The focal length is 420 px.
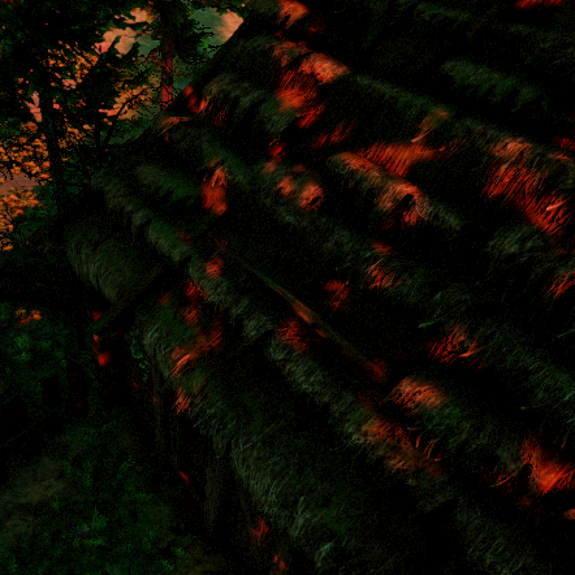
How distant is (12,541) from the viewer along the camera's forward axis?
19.3 feet

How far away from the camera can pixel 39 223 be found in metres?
13.2

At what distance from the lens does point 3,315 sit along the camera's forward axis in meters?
9.27

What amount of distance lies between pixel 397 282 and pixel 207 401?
6.63 ft

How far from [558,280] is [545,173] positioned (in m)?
0.97

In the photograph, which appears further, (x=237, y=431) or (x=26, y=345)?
(x=26, y=345)

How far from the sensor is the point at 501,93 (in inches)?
150

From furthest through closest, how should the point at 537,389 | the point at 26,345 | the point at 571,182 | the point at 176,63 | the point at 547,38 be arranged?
the point at 176,63, the point at 26,345, the point at 547,38, the point at 571,182, the point at 537,389

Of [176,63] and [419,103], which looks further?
[176,63]

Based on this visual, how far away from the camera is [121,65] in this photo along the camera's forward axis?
36.2 ft

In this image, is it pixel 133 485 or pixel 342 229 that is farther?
pixel 133 485

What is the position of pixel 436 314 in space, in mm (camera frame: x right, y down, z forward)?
(1181, 218, 3152)

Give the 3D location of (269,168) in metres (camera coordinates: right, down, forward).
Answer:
(-0.16, -1.27, 4.76)

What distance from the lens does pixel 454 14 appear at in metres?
4.49

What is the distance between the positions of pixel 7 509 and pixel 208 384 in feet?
15.1

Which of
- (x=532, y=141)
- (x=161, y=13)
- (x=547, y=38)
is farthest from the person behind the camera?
(x=161, y=13)

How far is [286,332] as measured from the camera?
3768 millimetres

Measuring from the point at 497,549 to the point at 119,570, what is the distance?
5443mm

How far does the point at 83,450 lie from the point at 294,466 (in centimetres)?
529

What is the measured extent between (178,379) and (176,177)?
8.10ft

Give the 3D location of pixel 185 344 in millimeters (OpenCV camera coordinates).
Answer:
(-1016, 605, 4371)

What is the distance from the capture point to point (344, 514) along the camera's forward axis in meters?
2.99

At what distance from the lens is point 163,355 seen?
449cm
